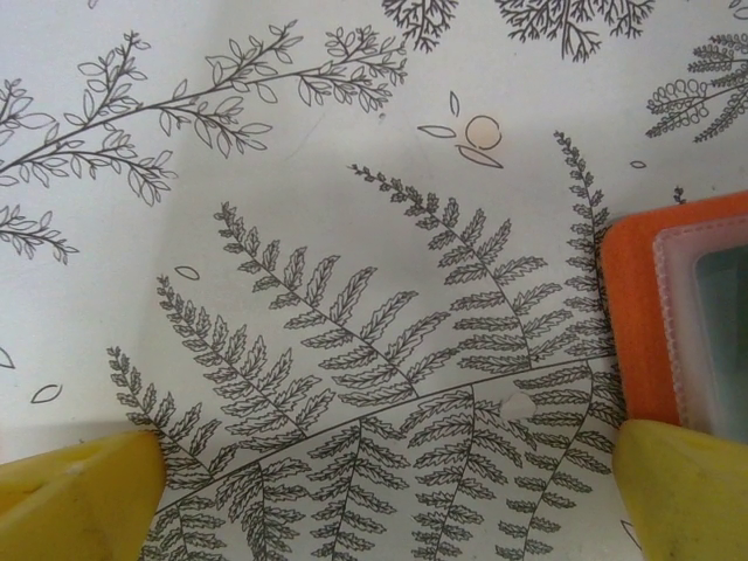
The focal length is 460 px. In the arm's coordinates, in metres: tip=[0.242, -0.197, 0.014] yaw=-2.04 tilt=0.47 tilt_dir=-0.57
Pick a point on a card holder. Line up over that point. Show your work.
Card holder: at (637, 304)
Spot straight below the gripper: (386, 444)
Error right in the picture ≈ 0.050 m
Error up in the picture ≈ 0.029 m
Picture right, in the arm's axes = (cos(yaw), sin(yaw)) = (cos(-2.04), sin(-2.04)) = (-0.452, -0.892)
Picture up, in the arm's axes = (-sin(yaw), cos(yaw)) = (0.892, -0.452)
Move = error right * picture right + error up * picture up = 0.050 * (-0.452, -0.892) + 0.029 * (0.892, -0.452) = (0.003, -0.058) m
Goal = tip + move = (0.242, -0.197) + (0.003, -0.058) = (0.245, -0.255) m
Distance to move = sqrt(0.003^2 + (-0.058)^2) = 0.058 m
Lined up before the move (within 0.02 m)? 0.058 >= 0.02, so no
